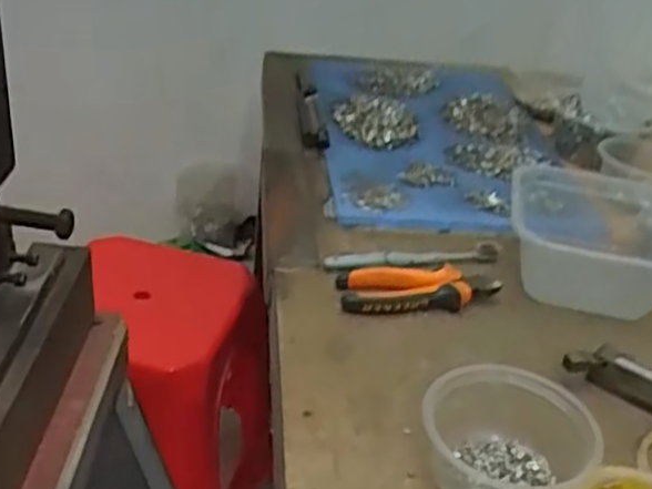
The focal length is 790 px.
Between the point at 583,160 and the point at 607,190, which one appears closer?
the point at 607,190

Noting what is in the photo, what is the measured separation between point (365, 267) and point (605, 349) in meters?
0.221

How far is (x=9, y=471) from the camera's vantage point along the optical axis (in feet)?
1.727

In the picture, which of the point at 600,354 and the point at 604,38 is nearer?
the point at 600,354

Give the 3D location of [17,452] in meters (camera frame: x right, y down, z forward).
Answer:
(-0.207, 0.140, 0.534)

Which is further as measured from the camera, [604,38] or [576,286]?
[604,38]

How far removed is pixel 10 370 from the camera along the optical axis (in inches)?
20.61

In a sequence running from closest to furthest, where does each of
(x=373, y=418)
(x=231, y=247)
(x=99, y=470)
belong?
(x=373, y=418), (x=99, y=470), (x=231, y=247)

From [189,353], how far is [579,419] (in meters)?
0.742

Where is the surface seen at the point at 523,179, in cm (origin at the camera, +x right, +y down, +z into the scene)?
(19.7, -6.5, 78.8)

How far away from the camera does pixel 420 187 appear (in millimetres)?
887

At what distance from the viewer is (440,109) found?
107.6 centimetres

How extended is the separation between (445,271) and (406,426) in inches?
6.99

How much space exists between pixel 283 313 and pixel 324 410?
119 mm

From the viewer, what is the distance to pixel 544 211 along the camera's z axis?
854mm

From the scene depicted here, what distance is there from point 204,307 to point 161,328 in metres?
0.068

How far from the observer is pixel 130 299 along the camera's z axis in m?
1.080

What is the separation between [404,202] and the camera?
2.809 feet

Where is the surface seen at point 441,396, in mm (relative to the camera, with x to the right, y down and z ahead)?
(79, 103, 540)

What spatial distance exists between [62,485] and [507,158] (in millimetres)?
625

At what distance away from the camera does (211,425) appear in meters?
1.064

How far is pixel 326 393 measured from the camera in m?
0.602

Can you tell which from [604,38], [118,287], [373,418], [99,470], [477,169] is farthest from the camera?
[604,38]
